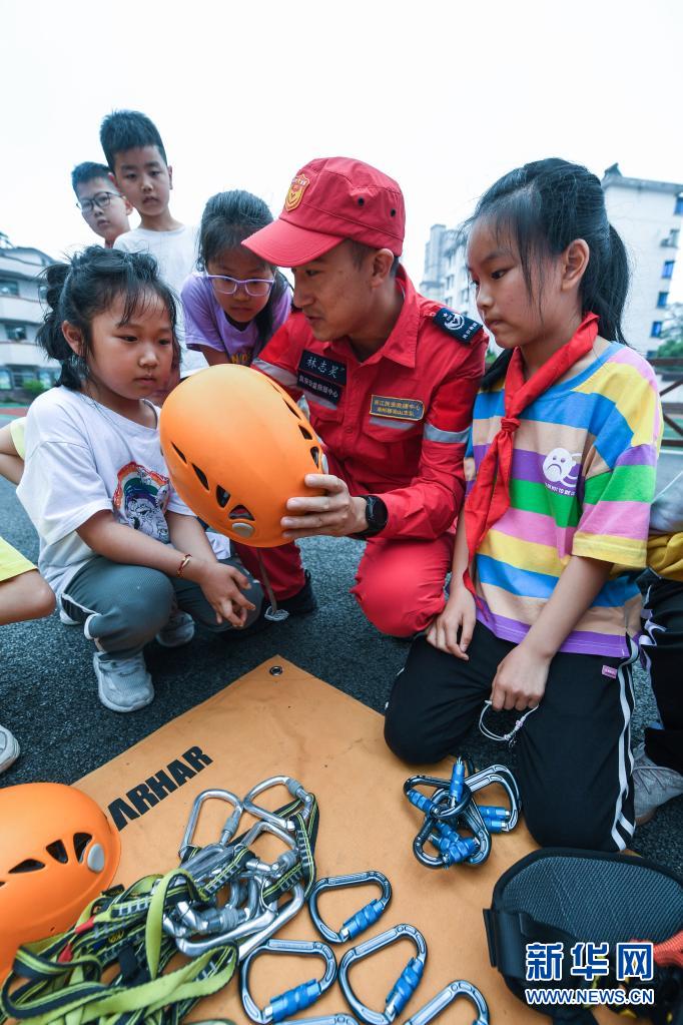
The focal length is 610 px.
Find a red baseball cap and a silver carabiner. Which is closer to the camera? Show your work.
Red baseball cap: pixel (331, 212), depth ≈ 88.9 cm
Silver carabiner: pixel (360, 916), depth ≈ 70.2 cm
Compare the depths: 70.2 < 88.9
Closer: silver carabiner
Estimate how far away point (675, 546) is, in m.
0.796
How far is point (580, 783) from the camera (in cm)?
79.7
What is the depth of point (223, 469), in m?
0.788
